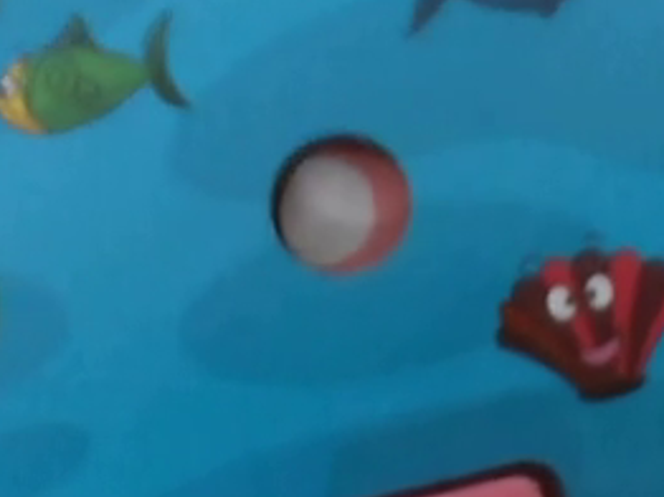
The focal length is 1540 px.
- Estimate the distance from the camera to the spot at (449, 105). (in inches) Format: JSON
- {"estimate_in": 5.4}
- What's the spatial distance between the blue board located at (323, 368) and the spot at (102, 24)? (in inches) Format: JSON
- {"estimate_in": 1.5}
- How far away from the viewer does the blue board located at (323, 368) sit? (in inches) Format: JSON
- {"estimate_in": 5.3}
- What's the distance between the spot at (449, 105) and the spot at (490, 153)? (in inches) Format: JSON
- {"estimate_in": 0.2}
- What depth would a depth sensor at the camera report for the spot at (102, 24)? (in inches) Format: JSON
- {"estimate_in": 5.6}
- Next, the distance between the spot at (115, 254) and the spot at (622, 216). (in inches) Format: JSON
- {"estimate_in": 1.8}
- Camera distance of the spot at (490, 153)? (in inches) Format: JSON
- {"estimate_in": 5.4}
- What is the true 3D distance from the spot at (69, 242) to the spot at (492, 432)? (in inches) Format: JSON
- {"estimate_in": 1.6}
